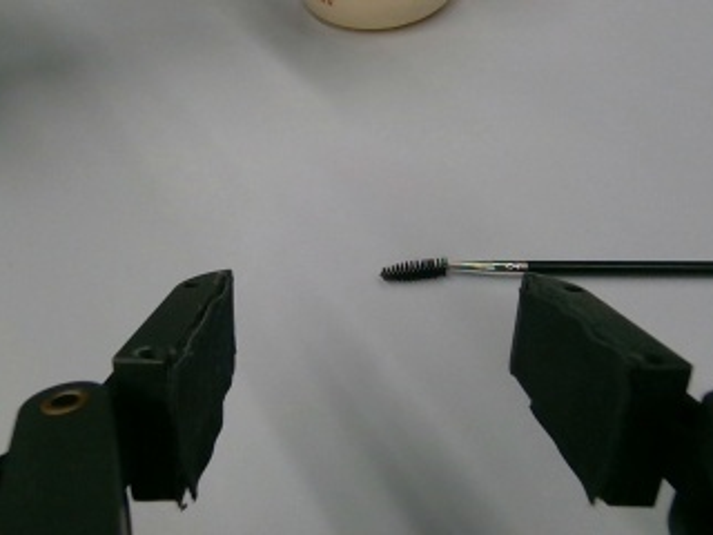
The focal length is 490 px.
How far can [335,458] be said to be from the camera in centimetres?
16.0

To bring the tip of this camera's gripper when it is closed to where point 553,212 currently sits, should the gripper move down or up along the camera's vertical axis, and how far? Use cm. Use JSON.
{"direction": "up", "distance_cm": 3.0}

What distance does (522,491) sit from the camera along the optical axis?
152 millimetres

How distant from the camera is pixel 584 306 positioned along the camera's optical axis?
8.6cm

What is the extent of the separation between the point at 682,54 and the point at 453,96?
121mm

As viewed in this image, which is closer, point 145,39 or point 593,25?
point 593,25

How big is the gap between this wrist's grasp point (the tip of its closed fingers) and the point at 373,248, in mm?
94

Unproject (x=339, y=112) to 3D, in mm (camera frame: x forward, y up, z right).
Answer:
(255, 82, -9)

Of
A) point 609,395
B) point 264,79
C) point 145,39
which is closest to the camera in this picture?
point 609,395

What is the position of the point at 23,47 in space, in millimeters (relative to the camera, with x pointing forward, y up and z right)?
(318, 152, -230)

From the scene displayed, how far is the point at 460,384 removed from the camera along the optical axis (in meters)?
0.172

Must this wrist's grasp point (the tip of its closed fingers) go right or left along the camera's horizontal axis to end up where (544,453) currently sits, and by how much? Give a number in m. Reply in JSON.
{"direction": "right", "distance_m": 0.058}

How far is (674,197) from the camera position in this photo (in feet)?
0.691

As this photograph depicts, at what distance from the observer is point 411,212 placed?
215 millimetres

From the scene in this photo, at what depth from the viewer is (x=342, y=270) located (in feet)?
0.658

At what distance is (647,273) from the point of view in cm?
19.1

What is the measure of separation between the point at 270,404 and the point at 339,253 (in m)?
0.069

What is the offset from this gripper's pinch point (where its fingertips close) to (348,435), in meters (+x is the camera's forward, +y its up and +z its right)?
(0.051, -0.051, -0.005)

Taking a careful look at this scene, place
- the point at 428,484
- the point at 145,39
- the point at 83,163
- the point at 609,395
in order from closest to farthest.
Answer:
the point at 609,395 < the point at 428,484 < the point at 83,163 < the point at 145,39

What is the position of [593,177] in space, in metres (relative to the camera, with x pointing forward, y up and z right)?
(0.219, 0.040, 0.104)

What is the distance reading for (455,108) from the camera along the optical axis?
0.251 m

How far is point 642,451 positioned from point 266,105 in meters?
0.241

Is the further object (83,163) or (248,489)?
(83,163)

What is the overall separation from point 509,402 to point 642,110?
0.544 ft

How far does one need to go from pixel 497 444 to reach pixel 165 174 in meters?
0.194

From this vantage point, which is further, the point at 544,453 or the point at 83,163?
the point at 83,163

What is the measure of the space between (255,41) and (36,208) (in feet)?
0.531
